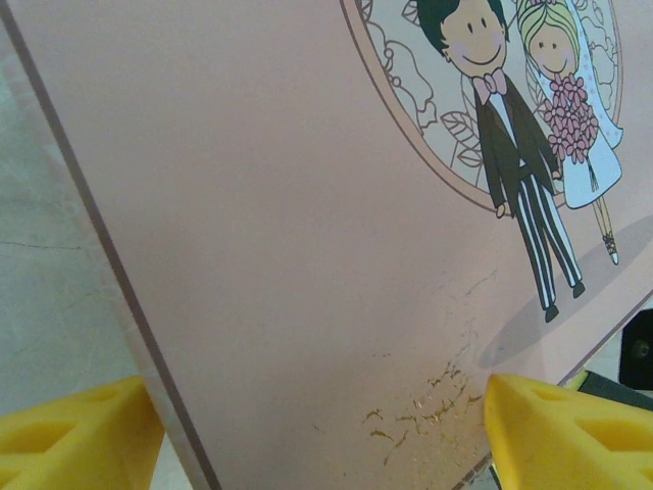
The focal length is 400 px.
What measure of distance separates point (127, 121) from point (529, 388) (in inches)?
3.61

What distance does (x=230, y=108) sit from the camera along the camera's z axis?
0.076 metres

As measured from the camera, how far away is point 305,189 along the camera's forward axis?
0.266ft

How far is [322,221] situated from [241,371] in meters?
0.033

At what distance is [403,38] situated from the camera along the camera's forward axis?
94 millimetres

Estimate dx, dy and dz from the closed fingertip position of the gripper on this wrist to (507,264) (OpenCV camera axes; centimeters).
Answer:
(4.8, -3.0, 1.0)

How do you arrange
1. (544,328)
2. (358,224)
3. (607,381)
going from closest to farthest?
(358,224) → (544,328) → (607,381)

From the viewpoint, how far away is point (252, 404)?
74mm

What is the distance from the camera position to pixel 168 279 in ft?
0.228

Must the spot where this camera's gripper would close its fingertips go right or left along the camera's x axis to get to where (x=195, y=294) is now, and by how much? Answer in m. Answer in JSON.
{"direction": "left", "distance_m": 0.023}

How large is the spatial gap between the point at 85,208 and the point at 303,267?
0.130 ft

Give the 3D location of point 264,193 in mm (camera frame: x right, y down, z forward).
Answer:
(-11, -10, 78)

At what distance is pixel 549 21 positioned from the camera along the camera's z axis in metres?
0.119

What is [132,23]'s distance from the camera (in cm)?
7.0

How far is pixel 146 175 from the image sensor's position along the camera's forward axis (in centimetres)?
6.9

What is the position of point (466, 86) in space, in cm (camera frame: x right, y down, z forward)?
(3.7, -4.1, 10.2)

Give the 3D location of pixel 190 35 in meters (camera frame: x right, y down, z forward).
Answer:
(-0.024, -0.039, 0.074)

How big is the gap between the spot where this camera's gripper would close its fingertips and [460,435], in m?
0.033

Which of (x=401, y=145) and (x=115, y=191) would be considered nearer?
(x=115, y=191)

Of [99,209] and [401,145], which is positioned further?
[401,145]

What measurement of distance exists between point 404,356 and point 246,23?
0.076 m

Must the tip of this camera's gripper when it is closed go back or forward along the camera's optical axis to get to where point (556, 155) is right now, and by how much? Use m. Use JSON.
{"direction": "forward", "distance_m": 0.023}

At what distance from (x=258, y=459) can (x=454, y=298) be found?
0.055 metres

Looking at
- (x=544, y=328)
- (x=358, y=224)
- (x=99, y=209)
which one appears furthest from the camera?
(x=544, y=328)

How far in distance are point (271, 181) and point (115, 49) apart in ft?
0.114

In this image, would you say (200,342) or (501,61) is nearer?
(200,342)

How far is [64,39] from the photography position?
6.5 centimetres
